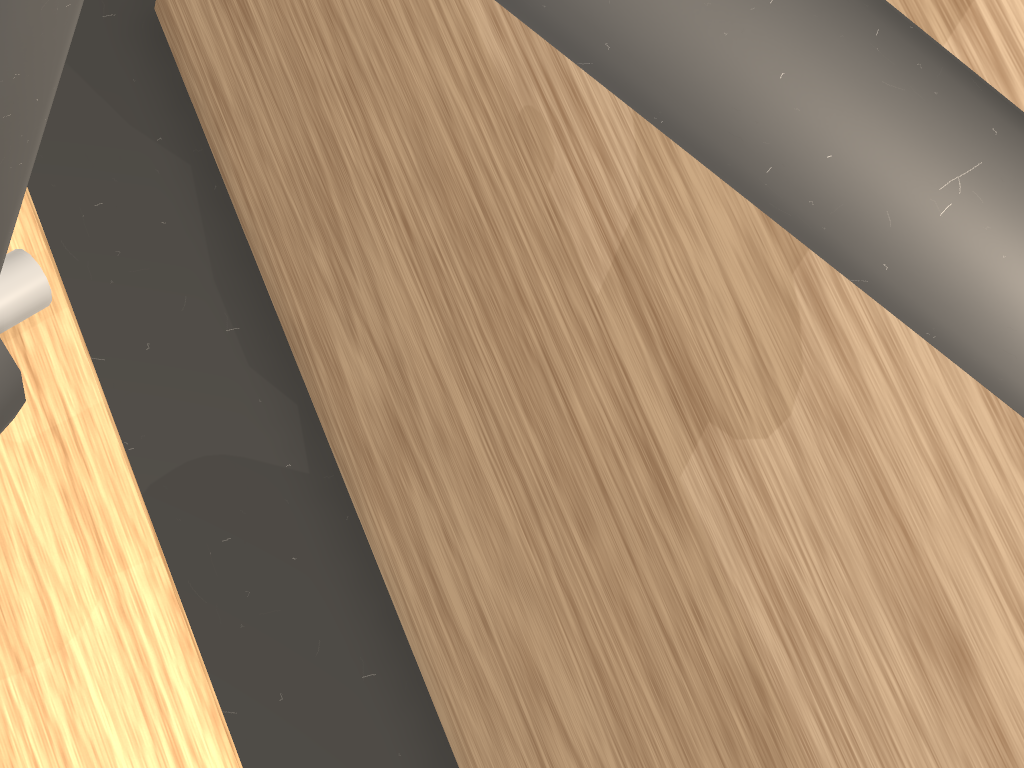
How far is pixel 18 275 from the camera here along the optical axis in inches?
52.91

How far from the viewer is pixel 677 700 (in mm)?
1656

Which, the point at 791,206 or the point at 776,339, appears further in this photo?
the point at 776,339

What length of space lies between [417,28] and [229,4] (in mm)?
327

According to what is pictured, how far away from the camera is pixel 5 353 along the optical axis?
1154 millimetres

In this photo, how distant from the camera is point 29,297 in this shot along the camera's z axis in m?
1.346

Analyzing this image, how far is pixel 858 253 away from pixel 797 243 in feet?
2.077

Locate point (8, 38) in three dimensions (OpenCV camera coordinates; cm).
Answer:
(-13.7, -9.4, 89.8)

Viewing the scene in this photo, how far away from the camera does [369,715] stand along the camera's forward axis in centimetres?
200.4

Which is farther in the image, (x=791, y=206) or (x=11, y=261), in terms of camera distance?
(x=11, y=261)

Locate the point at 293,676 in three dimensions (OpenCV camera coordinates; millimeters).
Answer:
(-133, 177, 2006)

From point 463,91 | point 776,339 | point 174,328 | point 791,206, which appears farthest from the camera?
point 174,328

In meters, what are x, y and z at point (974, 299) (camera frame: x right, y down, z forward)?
(0.110, -0.020, 0.784)

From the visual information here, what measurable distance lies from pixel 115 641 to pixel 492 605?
59.7cm

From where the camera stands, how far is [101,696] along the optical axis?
1287 millimetres

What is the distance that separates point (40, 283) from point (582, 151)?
35.5cm

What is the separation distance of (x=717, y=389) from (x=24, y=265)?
1.143ft

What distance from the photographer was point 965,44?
49.17 inches

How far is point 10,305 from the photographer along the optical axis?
4.401ft

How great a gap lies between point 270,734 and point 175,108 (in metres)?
0.455

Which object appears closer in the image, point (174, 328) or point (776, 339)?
point (776, 339)

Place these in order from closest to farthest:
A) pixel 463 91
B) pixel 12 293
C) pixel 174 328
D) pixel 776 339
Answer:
pixel 12 293
pixel 776 339
pixel 463 91
pixel 174 328

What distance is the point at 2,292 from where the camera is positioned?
4.394ft
